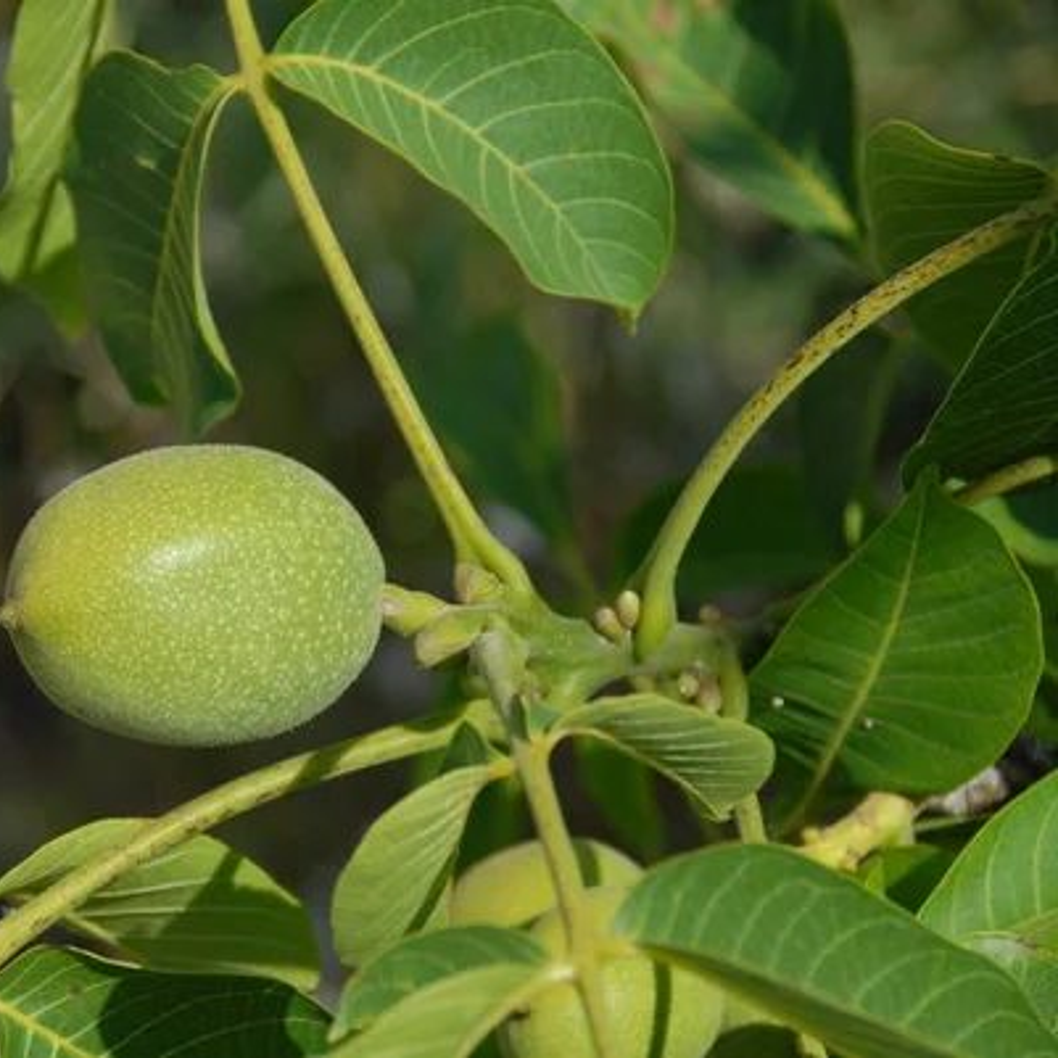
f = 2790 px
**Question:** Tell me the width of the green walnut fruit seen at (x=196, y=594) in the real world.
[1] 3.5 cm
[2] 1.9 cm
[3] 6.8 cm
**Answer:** 1

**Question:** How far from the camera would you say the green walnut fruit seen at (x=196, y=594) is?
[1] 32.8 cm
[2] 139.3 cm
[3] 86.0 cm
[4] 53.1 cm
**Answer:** 1

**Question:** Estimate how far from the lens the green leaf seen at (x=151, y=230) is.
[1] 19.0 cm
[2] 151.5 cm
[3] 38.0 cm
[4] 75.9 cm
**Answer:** 3

